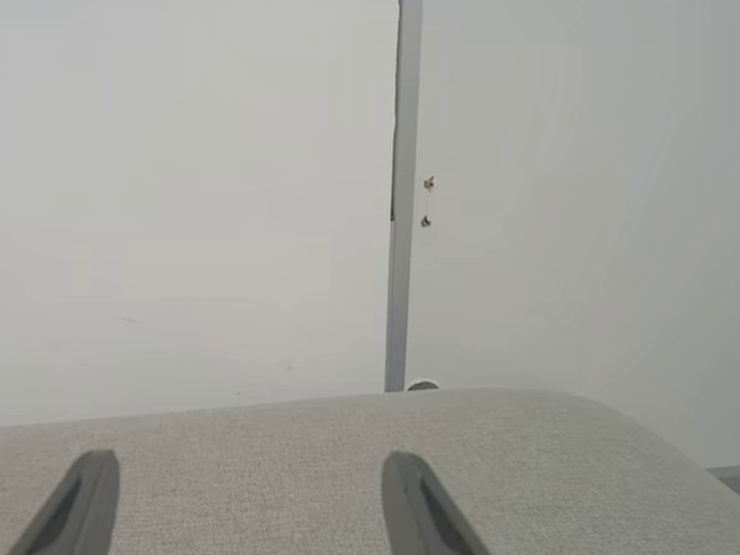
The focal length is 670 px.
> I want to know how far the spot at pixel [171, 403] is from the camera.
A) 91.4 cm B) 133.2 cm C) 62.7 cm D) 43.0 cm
C)
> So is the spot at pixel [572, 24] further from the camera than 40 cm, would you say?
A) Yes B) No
A)
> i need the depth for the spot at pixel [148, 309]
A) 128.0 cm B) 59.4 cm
B)
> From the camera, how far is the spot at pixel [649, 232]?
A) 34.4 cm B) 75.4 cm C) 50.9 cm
B)
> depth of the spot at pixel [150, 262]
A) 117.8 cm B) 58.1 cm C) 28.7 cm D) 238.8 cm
B)
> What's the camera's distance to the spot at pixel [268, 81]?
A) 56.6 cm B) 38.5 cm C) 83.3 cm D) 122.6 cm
A)
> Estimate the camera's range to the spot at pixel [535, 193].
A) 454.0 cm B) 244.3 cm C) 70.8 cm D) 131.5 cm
C)
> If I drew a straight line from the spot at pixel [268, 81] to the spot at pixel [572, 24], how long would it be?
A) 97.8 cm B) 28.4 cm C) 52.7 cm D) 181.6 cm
B)
